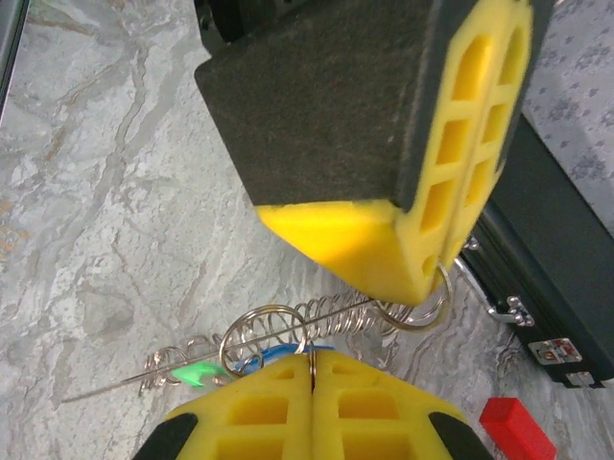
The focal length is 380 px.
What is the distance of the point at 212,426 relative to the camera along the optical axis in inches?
2.38

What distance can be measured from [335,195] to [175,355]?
215mm

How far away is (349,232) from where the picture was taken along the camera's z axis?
0.213 feet

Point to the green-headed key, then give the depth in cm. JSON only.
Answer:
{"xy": [197, 372], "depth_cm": 23.8}

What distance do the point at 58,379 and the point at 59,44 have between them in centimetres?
24.0

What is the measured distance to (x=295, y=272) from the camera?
0.305 meters

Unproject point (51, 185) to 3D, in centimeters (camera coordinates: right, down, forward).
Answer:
(-16.7, -2.9, 24.1)

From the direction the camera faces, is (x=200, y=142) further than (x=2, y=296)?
Yes

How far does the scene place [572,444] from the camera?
0.388m

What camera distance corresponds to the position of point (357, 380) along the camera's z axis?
2.92 inches

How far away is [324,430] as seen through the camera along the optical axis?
59mm

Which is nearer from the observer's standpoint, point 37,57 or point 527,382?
point 37,57

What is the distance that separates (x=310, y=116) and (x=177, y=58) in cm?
31.6

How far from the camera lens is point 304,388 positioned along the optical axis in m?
0.072

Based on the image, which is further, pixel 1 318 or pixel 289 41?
pixel 1 318

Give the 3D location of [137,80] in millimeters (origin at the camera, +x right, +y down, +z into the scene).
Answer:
(-138, -121, 300)

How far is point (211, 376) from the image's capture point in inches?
9.50

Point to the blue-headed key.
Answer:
(254,361)

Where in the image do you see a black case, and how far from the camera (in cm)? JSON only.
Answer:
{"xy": [556, 288], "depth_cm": 35.5}

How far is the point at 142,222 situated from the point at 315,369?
217mm
